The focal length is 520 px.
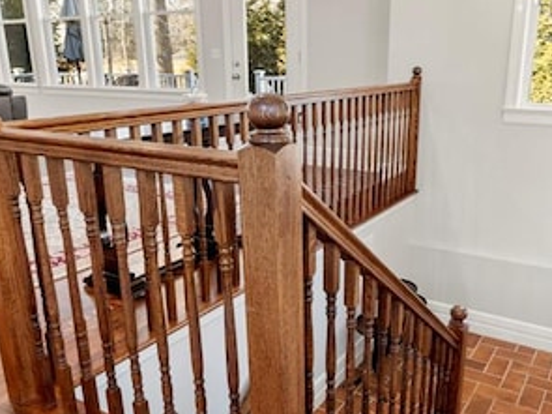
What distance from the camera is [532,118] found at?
355 cm

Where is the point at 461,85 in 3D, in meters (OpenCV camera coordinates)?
(1.37, -0.88, 3.79)

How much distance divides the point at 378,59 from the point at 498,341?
2588 mm

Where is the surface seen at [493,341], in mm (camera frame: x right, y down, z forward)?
(1698, 1052, 3904)

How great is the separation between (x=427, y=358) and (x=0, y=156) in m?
1.64

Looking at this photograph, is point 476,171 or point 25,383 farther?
point 476,171

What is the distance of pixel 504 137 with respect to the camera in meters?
3.69

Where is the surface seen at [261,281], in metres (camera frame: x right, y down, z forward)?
(-0.03, 0.16, 1.11)

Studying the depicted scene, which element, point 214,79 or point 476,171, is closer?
point 476,171

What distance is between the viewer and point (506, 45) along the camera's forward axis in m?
3.53

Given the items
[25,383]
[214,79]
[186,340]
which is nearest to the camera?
[25,383]

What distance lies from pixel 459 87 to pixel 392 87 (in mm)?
569

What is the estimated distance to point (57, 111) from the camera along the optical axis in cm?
782

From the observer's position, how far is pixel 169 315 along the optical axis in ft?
7.64

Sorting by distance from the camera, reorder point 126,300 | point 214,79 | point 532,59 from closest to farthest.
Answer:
point 126,300, point 532,59, point 214,79

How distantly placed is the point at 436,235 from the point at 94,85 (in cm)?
514

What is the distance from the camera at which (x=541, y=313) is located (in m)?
3.75

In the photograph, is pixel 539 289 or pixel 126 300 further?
pixel 539 289

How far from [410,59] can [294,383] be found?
10.9 feet

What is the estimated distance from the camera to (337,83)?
4.97m

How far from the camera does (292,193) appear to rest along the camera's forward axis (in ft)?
3.50

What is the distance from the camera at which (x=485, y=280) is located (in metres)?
3.96

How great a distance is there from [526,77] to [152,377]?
10.1 ft
